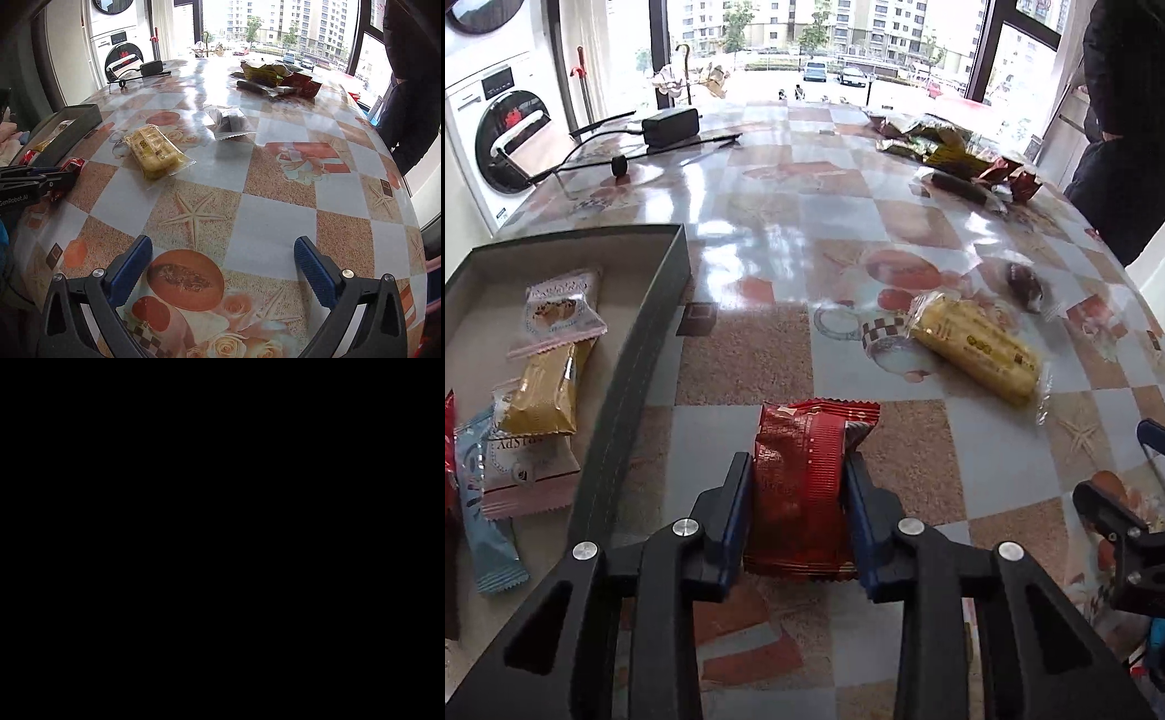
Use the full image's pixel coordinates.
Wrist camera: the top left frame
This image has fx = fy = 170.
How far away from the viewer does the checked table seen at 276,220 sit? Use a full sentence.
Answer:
Measured from the camera, the checked table seen at 276,220 is 12.4 centimeters away.
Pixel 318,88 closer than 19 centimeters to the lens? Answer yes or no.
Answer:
no
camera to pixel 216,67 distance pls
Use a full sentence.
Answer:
Pixel 216,67 appears at a camera distance of 39.6 centimeters.
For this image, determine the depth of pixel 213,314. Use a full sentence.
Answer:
From the look of it, pixel 213,314 is 8.3 centimeters from the camera.
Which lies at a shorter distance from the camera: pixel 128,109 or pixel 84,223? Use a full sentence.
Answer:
Of pixel 128,109 and pixel 84,223, the camera is closer to pixel 84,223.
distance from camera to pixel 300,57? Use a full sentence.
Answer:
Relative to the camera, pixel 300,57 sits at a depth of 240.1 centimeters.
